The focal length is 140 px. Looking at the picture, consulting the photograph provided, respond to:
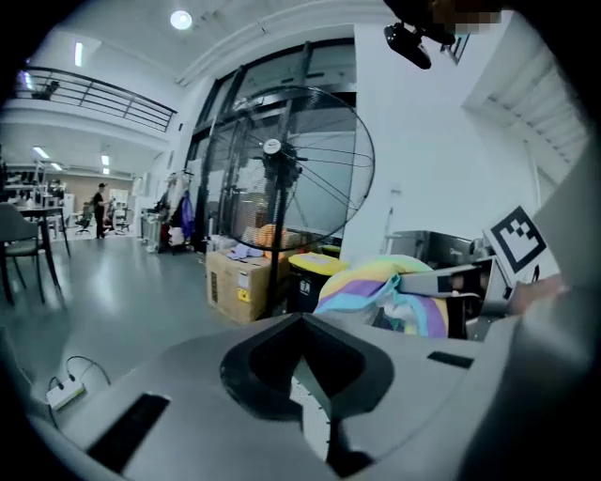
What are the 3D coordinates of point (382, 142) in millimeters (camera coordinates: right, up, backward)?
(722, 878, -972)

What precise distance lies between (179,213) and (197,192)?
22.49 inches

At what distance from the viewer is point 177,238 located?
201.8 centimetres

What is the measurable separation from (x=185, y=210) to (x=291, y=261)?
2293 mm

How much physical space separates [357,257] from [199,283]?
1660mm

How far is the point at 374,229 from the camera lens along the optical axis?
106.7cm

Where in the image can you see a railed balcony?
[94, 94]

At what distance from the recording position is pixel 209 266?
3.227ft

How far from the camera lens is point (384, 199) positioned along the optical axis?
1.022 m

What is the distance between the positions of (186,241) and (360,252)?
9.266 feet

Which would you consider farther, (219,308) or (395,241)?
(219,308)

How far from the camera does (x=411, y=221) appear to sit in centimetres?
95.1

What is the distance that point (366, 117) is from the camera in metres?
0.986

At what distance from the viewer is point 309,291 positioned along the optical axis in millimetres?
972

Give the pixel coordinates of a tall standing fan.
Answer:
(281, 169)

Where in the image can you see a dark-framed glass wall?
[220,132]

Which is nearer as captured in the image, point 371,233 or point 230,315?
point 230,315

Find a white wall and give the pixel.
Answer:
(423, 159)

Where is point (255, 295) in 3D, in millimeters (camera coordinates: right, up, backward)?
(-294, -353, -905)

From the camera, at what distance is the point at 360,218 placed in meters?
1.103

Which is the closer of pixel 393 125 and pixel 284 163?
pixel 284 163

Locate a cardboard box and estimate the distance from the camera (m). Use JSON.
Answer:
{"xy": [240, 283], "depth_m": 0.863}
